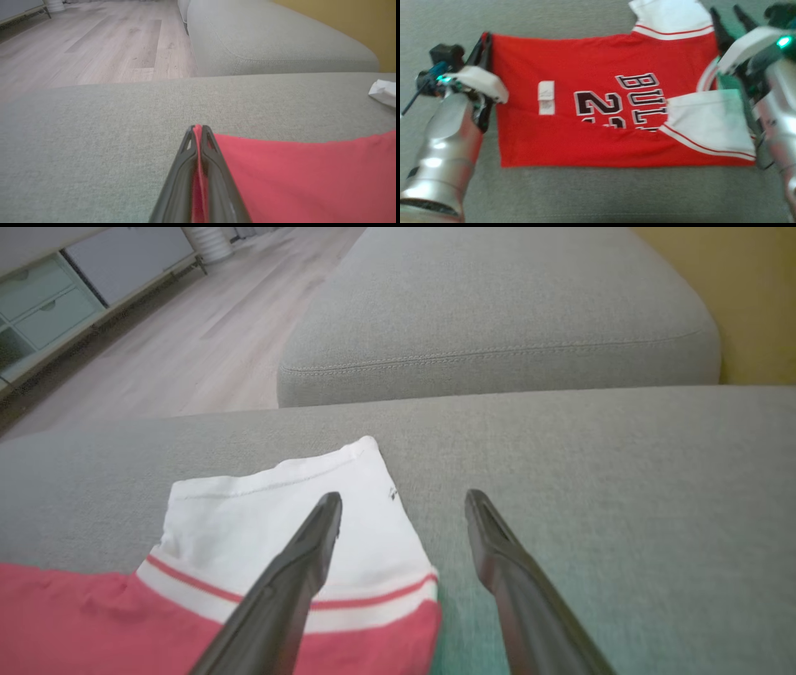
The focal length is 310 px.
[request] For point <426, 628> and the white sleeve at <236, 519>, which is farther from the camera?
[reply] white sleeve at <236, 519>
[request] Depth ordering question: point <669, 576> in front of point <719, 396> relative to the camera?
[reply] Yes.
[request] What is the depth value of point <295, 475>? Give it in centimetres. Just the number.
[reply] 19.9
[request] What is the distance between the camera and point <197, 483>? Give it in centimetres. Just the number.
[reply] 20.1
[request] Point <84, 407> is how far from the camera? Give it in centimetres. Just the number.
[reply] 125.3
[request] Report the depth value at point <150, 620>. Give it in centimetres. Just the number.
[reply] 14.4
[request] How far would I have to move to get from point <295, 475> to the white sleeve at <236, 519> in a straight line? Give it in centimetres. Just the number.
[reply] 4.3
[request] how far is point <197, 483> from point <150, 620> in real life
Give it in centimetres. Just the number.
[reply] 8.7
